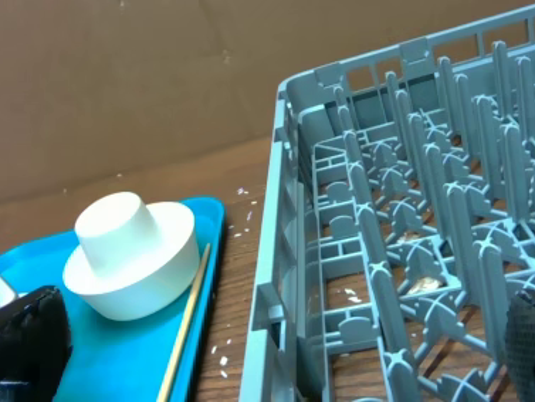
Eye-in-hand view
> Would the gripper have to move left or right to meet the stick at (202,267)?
Pretty sure it's left.
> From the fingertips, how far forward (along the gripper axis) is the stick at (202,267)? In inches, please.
9.8in along the approach axis.
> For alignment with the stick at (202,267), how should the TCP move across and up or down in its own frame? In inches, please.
Go 2.9in left and 7.6in down.
